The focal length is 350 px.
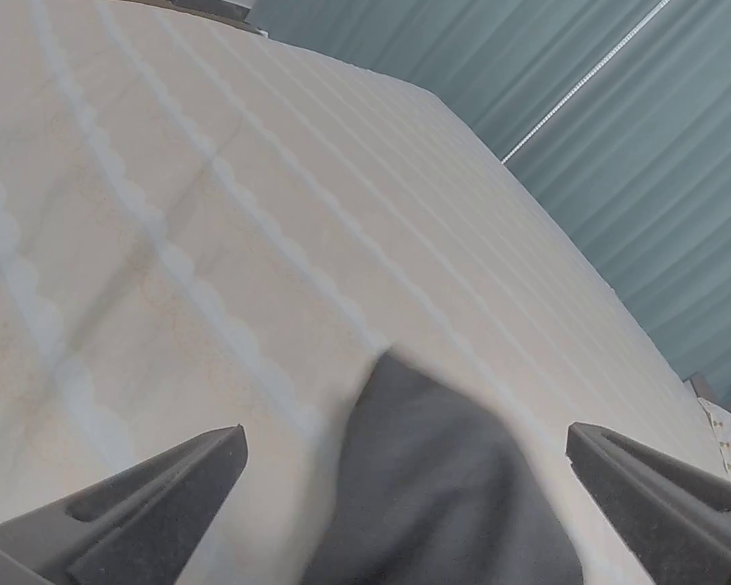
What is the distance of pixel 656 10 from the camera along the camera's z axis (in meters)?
0.747

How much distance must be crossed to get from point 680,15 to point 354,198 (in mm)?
1473

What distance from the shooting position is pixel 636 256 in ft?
3.723

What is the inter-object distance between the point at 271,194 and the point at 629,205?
1.375 metres

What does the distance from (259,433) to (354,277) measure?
5.39 inches

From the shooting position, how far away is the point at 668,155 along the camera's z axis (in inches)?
36.94

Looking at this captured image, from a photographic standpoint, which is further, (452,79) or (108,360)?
(452,79)

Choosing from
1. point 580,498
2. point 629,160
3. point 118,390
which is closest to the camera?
point 118,390

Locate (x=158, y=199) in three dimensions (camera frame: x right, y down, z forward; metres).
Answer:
(-0.128, -0.054, 0.196)

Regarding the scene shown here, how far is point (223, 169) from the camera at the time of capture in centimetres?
24.8

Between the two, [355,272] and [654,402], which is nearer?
[355,272]

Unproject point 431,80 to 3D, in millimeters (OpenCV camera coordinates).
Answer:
(263, -897, 1304)

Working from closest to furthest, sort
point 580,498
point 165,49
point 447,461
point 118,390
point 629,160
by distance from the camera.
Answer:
point 118,390 → point 447,461 → point 580,498 → point 165,49 → point 629,160

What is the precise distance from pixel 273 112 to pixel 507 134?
1.190 meters

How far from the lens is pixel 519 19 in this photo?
1.028m

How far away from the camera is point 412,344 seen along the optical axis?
0.849 feet

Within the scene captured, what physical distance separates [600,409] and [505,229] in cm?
33.9

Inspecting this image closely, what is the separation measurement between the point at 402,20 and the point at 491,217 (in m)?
1.247

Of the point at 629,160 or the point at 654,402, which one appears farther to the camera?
the point at 629,160

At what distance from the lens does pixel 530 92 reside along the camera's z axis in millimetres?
1122

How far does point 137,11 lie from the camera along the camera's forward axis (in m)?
0.301

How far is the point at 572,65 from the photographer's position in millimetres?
1002

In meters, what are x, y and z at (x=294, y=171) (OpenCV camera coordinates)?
(-0.064, -0.106, 0.299)
